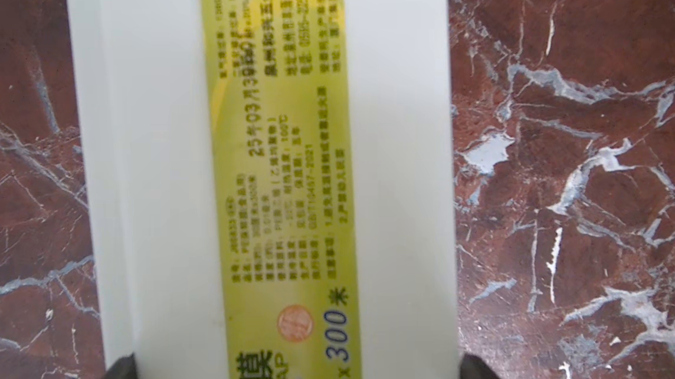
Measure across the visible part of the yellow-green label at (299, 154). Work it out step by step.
Real size ~ 2.9 cm
Opposite edges: (214, 159), (349, 152)
Apparent size = sqrt((349 - 214)**2 + (159 - 152)**2) = 135 px
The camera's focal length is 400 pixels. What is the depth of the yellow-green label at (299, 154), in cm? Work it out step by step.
Depth = focal length * real size / apparent size = 400 * 2.9 / 135 = 8.6 cm
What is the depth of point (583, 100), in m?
0.17
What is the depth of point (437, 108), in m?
0.08
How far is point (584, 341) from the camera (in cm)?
17.8
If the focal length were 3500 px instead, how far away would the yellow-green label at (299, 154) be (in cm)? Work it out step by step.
Depth = focal length * real size / apparent size = 3500 * 2.9 / 135 = 75.2 cm
